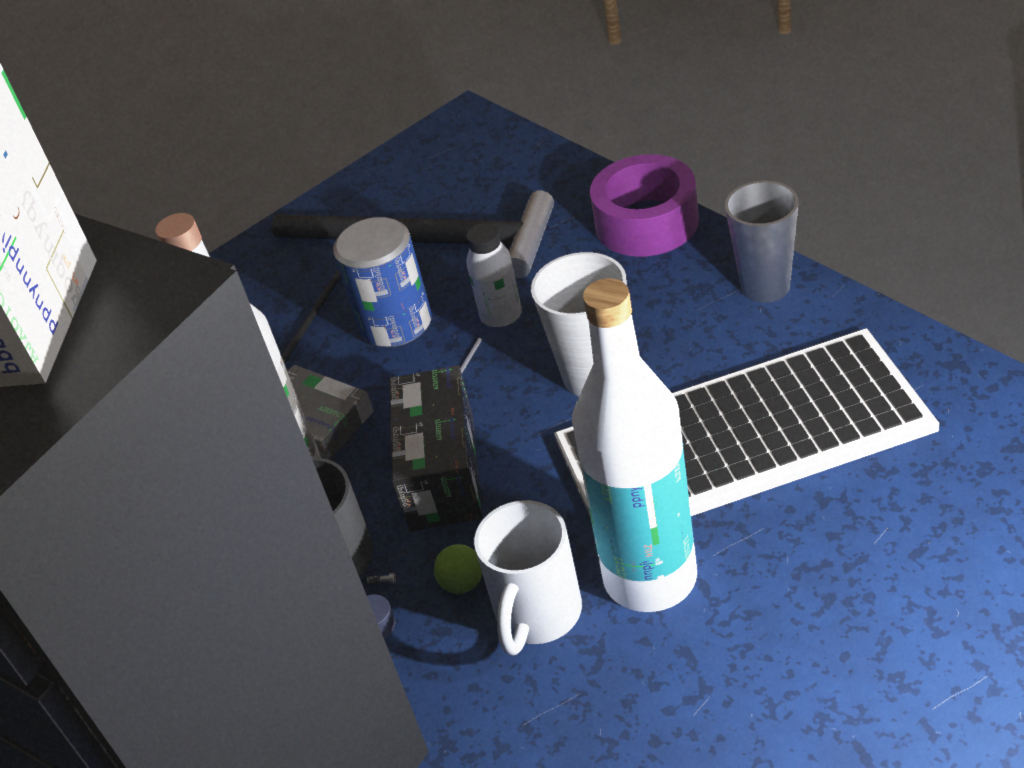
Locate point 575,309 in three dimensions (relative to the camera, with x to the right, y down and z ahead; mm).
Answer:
(58, -68, 1255)

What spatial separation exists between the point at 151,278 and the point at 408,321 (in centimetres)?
63.2

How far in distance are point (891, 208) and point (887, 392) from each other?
4.794ft

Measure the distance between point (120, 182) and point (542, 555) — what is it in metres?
2.222

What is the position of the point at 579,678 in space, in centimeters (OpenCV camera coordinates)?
(5.1, 22.5, 104.2)

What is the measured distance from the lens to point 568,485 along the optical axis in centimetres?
118.2

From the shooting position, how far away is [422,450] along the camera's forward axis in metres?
1.145

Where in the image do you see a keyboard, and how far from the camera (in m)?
[787, 420], 1.170 m

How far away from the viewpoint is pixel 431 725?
103.4 centimetres

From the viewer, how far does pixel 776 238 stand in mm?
1240

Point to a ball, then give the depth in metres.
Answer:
[457, 569], 1.091 metres

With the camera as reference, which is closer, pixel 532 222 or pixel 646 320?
pixel 646 320

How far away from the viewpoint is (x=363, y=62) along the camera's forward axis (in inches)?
127.54

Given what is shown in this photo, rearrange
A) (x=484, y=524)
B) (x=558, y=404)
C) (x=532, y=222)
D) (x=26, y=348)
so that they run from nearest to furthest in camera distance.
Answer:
(x=26, y=348) < (x=484, y=524) < (x=558, y=404) < (x=532, y=222)

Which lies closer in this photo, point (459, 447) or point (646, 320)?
point (459, 447)

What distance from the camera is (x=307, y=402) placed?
4.165 feet

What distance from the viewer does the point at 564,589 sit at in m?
1.043

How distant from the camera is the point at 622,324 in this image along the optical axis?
0.896 meters

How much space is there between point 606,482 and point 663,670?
166 millimetres
